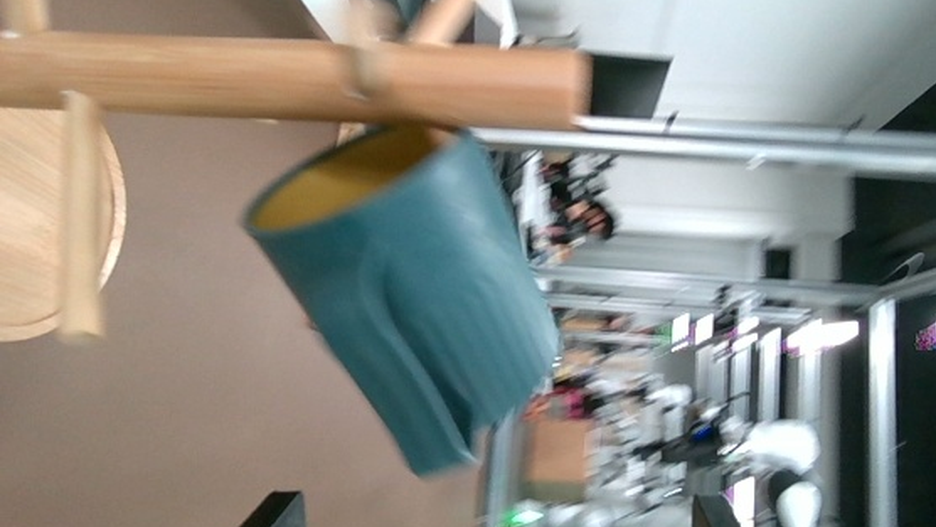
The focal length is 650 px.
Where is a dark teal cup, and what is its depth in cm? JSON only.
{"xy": [388, 234], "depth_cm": 17.0}
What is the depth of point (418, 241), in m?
0.173
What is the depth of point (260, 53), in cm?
19.5
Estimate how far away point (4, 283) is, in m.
0.321
